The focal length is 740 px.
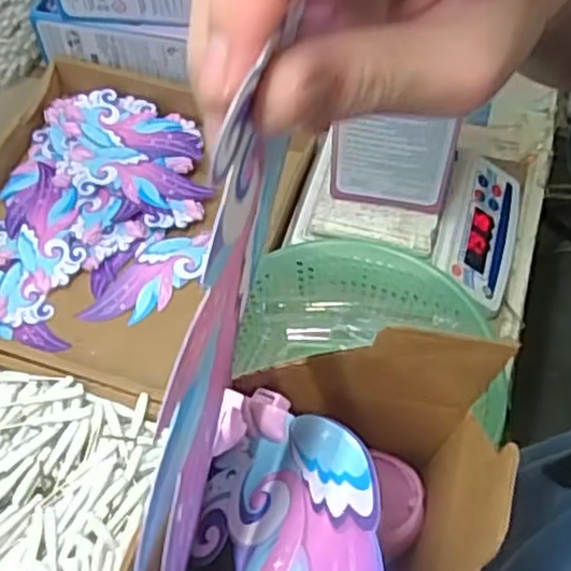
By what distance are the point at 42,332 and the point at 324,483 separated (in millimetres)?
587

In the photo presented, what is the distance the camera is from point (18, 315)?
772mm

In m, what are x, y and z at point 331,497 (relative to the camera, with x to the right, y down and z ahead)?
(0.014, 0.066, 0.234)

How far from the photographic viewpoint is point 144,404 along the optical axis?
2.198 ft

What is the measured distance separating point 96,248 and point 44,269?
0.195 feet

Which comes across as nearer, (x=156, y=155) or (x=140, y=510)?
(x=140, y=510)

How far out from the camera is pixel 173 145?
2.827ft

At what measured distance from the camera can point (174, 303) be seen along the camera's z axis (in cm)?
76.6

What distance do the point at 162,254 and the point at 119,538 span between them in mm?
301

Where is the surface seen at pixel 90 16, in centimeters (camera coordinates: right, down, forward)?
(-22.9, -31.4, 85.1)

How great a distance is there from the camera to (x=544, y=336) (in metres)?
1.558

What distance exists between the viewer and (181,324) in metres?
0.758

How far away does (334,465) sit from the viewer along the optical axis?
0.794ft

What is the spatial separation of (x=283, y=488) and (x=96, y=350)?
53.6 centimetres

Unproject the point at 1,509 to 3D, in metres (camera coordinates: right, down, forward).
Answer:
(-0.238, 0.187, 0.611)

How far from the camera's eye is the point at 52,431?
64.1 cm

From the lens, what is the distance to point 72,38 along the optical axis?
2.885ft

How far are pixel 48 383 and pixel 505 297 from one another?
0.454 metres

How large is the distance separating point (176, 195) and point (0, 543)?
404mm
